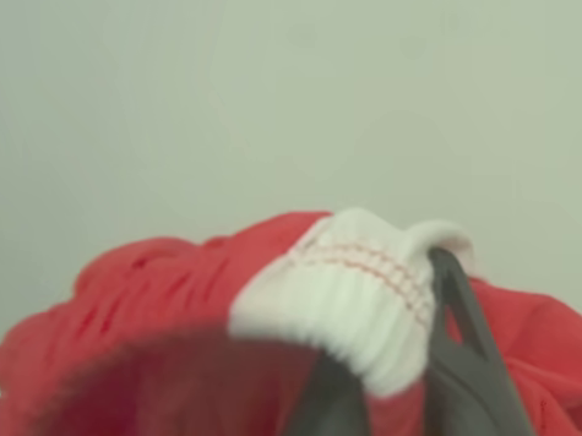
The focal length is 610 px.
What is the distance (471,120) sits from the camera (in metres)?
0.542

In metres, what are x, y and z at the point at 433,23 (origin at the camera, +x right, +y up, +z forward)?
(0.126, 0.174, 0.531)

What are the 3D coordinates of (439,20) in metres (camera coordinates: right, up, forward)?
(0.131, 0.177, 0.528)

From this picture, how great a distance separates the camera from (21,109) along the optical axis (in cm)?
73.9

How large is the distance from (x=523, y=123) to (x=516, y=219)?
0.093 meters

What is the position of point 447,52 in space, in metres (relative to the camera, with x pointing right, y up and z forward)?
(0.140, 0.151, 0.533)

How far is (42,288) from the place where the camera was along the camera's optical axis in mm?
805

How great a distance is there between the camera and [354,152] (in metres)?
0.600

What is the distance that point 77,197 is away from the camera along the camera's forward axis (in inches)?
29.40

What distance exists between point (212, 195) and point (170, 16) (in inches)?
7.06

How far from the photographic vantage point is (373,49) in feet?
1.840

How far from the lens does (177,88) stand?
0.657m

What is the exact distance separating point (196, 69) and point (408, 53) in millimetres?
216

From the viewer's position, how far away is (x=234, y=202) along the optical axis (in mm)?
670

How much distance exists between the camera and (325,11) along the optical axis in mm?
568

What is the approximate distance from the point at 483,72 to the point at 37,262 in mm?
572

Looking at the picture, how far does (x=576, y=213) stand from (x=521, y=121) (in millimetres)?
102
